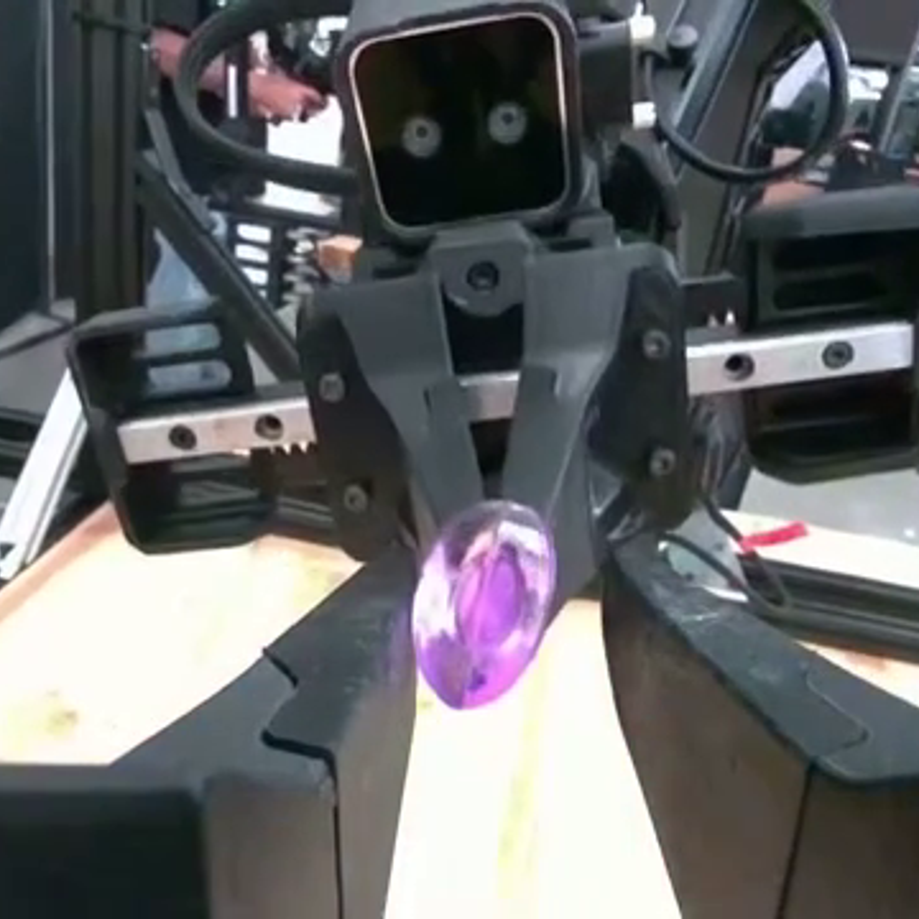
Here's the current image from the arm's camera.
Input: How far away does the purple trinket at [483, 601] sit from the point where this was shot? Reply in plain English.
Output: It's 9.8 centimetres away.
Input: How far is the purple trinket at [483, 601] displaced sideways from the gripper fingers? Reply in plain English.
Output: For the purple trinket at [483, 601]: 0.7 centimetres left.
